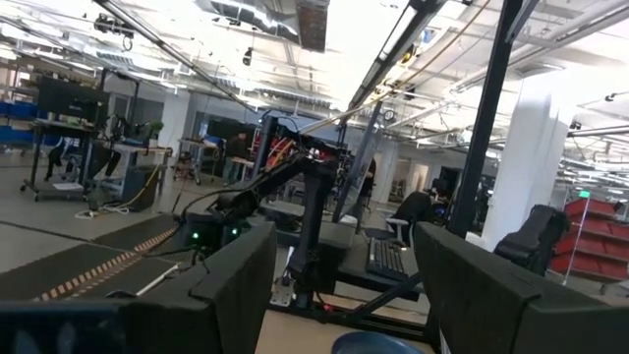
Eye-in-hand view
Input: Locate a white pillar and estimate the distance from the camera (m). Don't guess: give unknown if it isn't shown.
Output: <531, 167>, 3.69 m
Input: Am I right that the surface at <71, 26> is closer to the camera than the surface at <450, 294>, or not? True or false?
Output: False
